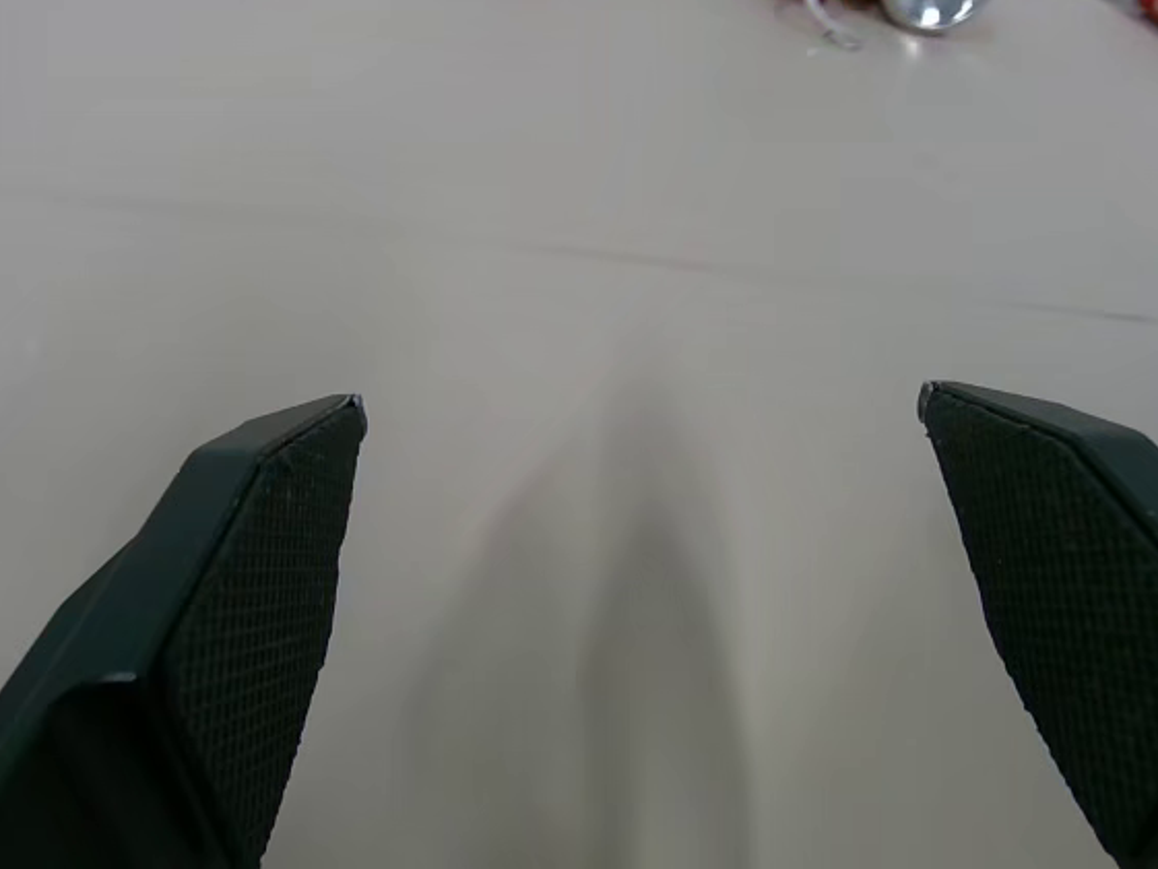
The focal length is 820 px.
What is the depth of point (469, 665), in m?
0.12
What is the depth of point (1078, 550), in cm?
7.1
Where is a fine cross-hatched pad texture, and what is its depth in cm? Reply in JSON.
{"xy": [265, 583], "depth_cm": 7.0}
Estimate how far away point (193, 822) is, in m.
0.06
